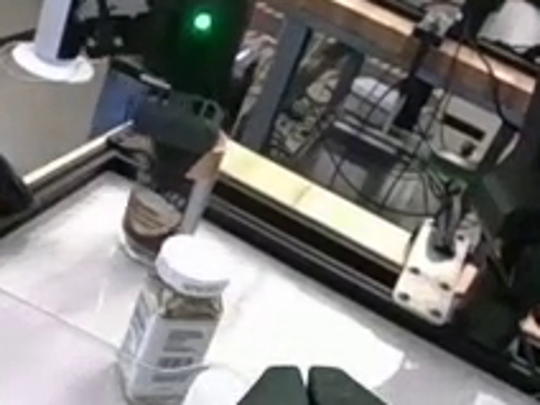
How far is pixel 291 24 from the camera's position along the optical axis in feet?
6.074

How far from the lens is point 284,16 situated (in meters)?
1.857

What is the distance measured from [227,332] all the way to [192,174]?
125 millimetres

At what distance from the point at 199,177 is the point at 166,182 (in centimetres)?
2.5

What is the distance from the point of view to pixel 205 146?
1.765 feet

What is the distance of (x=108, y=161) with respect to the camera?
76.8cm

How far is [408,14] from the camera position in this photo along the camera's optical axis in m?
1.894

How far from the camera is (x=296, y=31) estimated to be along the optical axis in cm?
184.9

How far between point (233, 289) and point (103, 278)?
113 millimetres

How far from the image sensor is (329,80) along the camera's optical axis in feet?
9.198

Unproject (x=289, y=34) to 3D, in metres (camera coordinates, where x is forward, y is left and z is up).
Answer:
(1.860, -0.039, 0.368)

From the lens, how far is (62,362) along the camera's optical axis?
535mm

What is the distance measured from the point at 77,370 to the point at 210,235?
0.767 feet

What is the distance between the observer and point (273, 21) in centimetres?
187.0

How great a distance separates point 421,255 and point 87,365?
0.385 meters

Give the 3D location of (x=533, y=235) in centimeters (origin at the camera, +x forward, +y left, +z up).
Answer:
(64.2, -20.1, -2.6)

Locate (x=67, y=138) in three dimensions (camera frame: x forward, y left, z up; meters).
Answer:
(2.739, 0.675, 0.209)
